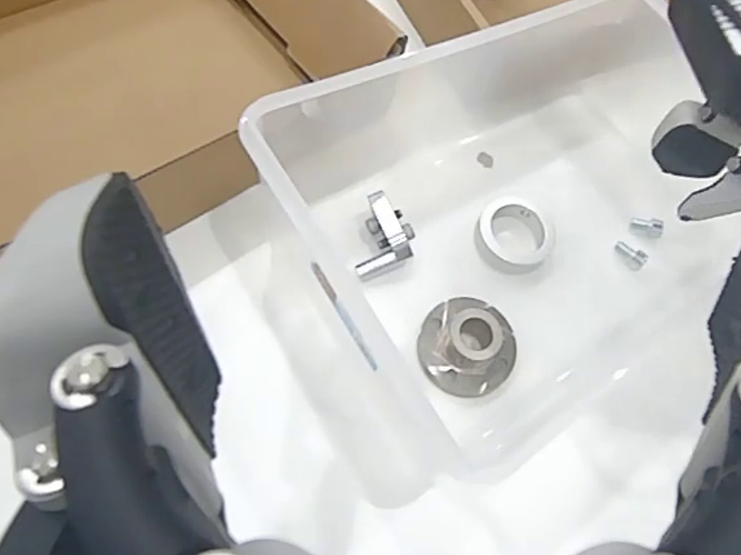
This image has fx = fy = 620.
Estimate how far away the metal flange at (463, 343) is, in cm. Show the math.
Actual size ≈ 5.8 cm
Opposite edges: (432, 309), (501, 386)
Size in the image = √((501 − 432)² + (386 − 309)²) = 103 px
Distance from the camera = focal length × actual size ÷ size in the image = 620 × 5.8 ÷ 103 = 34.9 cm
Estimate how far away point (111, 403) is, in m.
0.08
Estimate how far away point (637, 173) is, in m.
0.46
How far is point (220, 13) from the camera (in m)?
0.46
